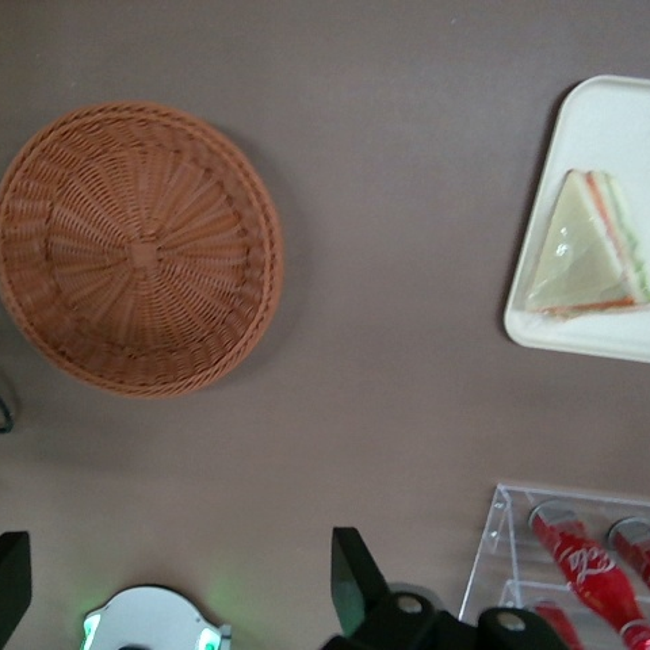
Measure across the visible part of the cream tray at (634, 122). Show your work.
Actual span: about 27.4 cm
Opposite edges: (593, 355), (622, 78)
Span in the image = sqrt((622 - 593)^2 + (355 - 78)^2) = 279 px
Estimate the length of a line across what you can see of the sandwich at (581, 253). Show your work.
Actual span: about 14.5 cm
Opposite edges: (568, 173), (591, 312)
Span in the image = sqrt((591 - 568)^2 + (312 - 173)^2) = 141 px
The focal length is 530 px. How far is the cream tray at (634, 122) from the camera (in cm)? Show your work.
Distance = focal length * actual span / span in the image = 530 * 27.4 / 279 = 52.1 cm
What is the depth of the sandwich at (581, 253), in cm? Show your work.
Distance = focal length * actual span / span in the image = 530 * 14.5 / 141 = 54.5 cm
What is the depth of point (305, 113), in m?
0.52
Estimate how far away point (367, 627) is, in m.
0.10
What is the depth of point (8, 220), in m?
0.53
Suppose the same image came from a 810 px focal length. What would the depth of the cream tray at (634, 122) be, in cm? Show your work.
Distance = focal length * actual span / span in the image = 810 * 27.4 / 279 = 79.5 cm
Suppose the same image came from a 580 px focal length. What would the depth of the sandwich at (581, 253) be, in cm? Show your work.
Distance = focal length * actual span / span in the image = 580 * 14.5 / 141 = 59.6 cm
